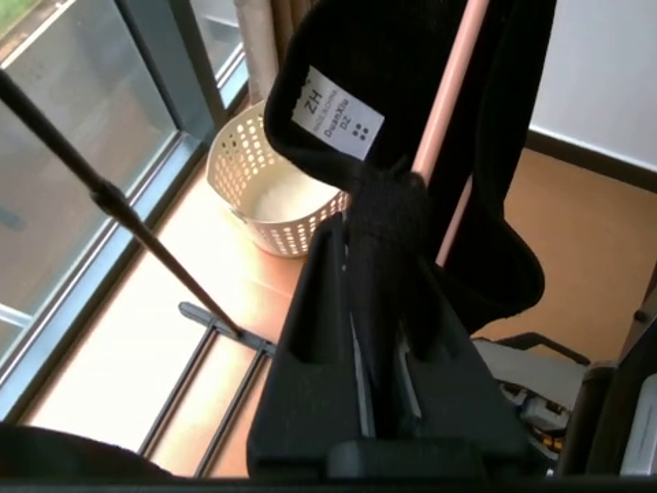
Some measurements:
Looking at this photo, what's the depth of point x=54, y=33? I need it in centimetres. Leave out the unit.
101.6
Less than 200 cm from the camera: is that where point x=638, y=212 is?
Yes
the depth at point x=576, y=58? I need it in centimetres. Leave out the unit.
117.6
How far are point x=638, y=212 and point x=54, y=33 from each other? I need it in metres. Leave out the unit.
1.678
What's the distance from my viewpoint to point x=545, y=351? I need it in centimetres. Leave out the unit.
119.6
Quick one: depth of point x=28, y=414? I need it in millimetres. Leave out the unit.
1228
